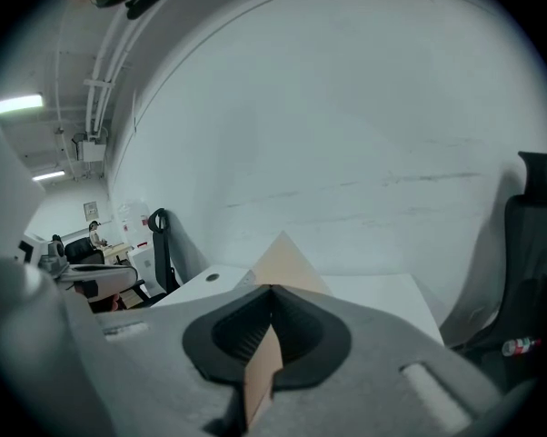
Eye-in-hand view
I want the depth gap: how far behind point (277, 183) is point (247, 223), in meters? A rough figure will do. Format: JSON
=> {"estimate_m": 0.10}
hey which is further back, point (230, 233) or point (333, 120)
Format: JSON
=> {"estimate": "point (230, 233)"}
Does point (235, 258) fall at a range of less than 2 m from the camera? Format: JSON
=> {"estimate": true}
